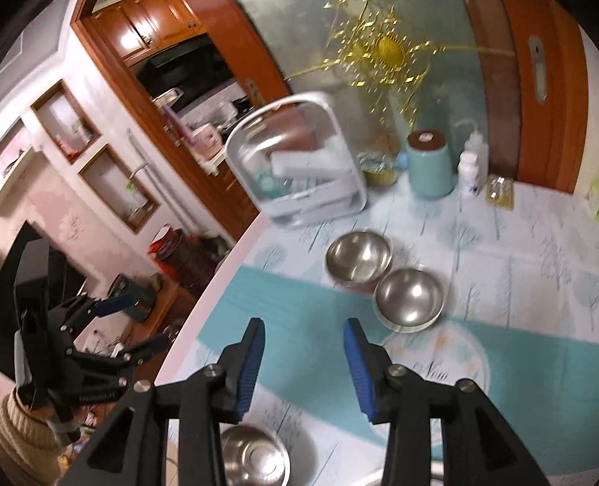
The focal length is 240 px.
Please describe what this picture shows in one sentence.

A black gripper is held over a table with a tree-patterned covering and a teal strip, on which there are metal bowls, a clear storage container and several bottles, with a kitchen area visible in the background.

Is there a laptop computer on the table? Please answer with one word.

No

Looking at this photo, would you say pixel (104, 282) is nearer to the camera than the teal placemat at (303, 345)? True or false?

False.

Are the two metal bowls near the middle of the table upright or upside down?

Both bowls are upright, with their open sides facing up.

